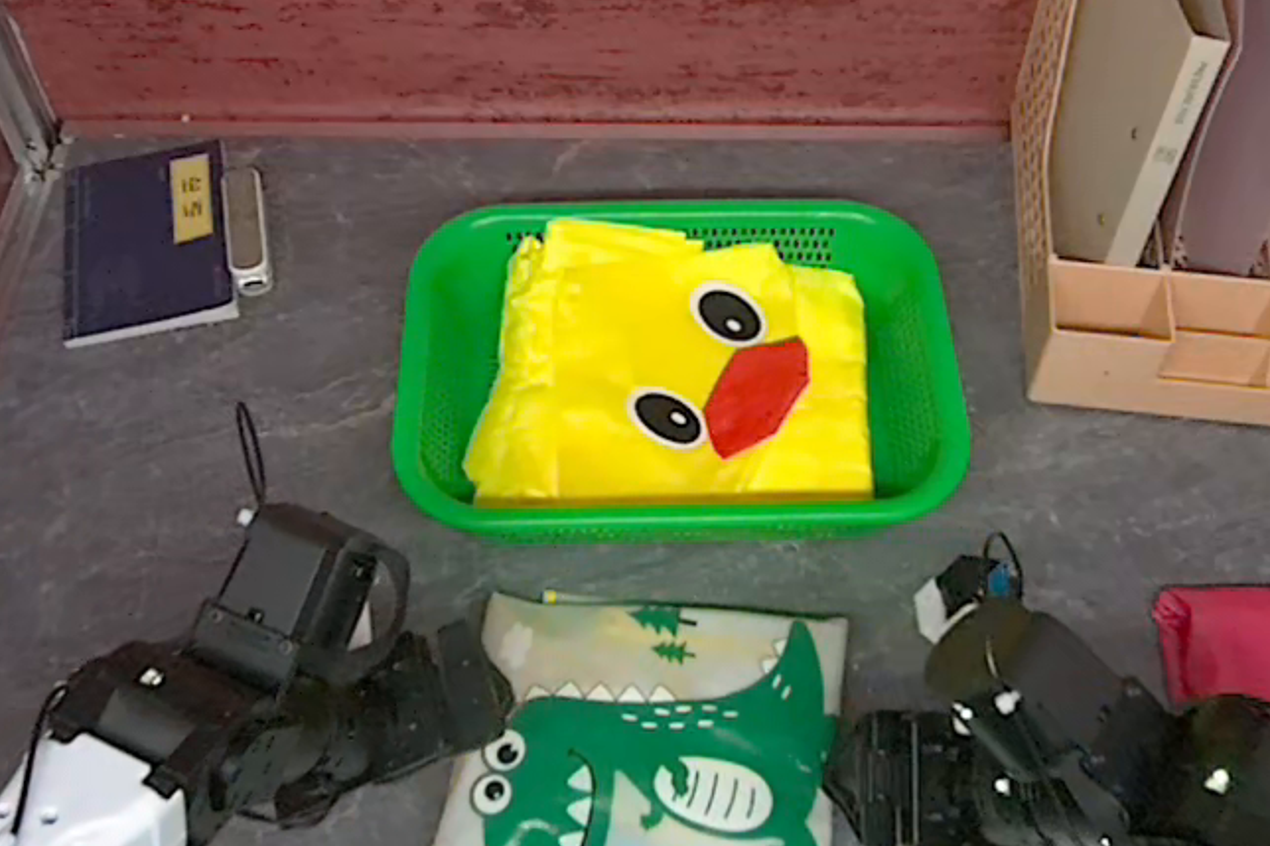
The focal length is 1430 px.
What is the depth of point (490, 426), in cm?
100.4
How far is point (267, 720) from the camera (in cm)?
59.8
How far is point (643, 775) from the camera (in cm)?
83.8
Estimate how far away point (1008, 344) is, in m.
1.092
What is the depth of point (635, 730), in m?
0.855
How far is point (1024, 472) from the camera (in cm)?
102.4
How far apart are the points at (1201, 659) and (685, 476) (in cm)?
35.0
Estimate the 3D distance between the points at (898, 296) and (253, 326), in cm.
49.3
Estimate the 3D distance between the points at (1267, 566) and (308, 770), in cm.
65.8
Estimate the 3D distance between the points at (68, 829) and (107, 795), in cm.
1.9
